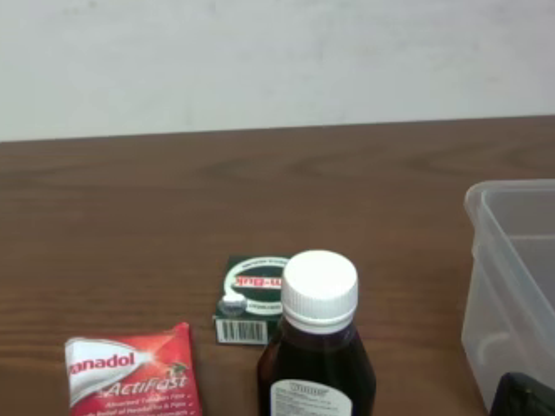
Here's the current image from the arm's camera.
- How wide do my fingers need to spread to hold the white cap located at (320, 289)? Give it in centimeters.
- Something like 2.9 centimeters.
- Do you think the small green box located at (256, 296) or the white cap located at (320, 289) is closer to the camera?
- The white cap is nearer the lens.
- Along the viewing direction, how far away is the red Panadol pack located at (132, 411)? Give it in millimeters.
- It's roughly 251 millimeters from the lens.
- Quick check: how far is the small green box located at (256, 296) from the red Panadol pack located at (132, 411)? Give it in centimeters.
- Close to 11.0 centimeters.
